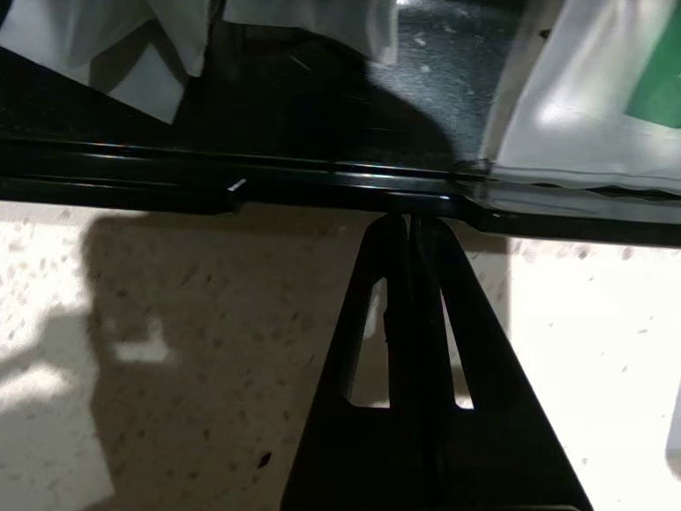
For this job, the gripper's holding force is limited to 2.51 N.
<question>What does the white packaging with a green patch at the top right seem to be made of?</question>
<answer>Thin, shiny plastic</answer>
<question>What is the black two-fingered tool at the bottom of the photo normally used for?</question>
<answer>Gripping and picking up objects</answer>
<question>What depth would a depth sensor at the camera report for the spot at 342,191?</question>
<answer>The camera is 134 mm from the spot at 342,191.</answer>
<question>Which has the larger distance to the camera, the spot at pixel 288,176 or the spot at pixel 5,499?</question>
<answer>My answer is the spot at pixel 5,499.</answer>
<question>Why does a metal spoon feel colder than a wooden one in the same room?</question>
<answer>Metal conducts heat away from your hand faster than wood does.</answer>
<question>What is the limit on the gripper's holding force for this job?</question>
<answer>The holding force is limited to 2.51 N.</answer>
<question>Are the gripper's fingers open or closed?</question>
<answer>Closed</answer>
<question>How much distance separates the camera from the spot at pixel 396,51?</question>
<answer>135 mm, roughly.</answer>
<question>Estimate the camera's range to the spot at pixel 127,483.</question>
<answer>173 mm or so.</answer>
